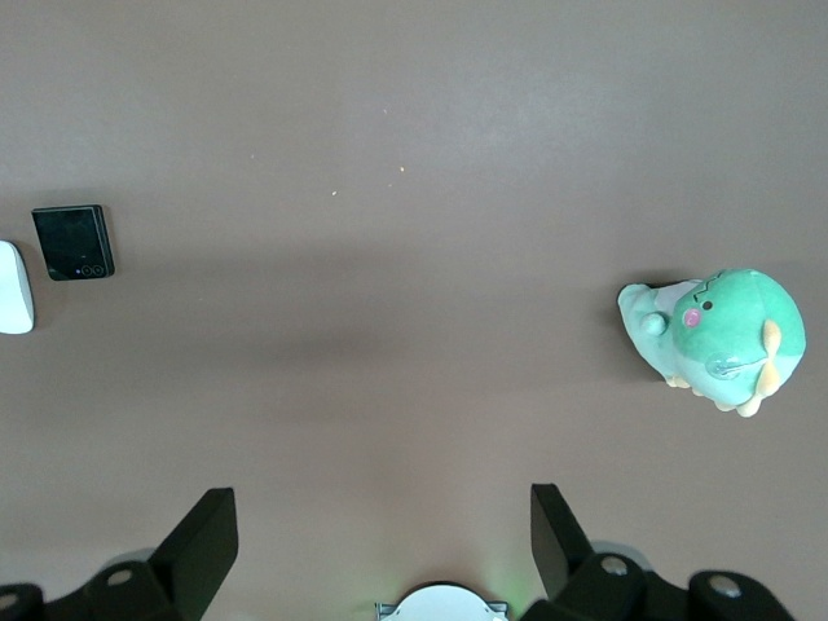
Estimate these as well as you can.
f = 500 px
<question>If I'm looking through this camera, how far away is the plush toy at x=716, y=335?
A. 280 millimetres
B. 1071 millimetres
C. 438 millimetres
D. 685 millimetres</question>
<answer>C</answer>
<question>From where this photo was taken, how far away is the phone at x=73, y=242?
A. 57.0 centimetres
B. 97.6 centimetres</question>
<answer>A</answer>
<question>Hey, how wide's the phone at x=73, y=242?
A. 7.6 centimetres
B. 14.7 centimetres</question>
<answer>A</answer>
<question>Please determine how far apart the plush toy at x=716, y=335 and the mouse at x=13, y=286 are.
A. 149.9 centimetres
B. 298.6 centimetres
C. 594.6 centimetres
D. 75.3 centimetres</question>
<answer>D</answer>
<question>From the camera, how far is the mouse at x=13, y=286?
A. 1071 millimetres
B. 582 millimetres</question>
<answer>B</answer>
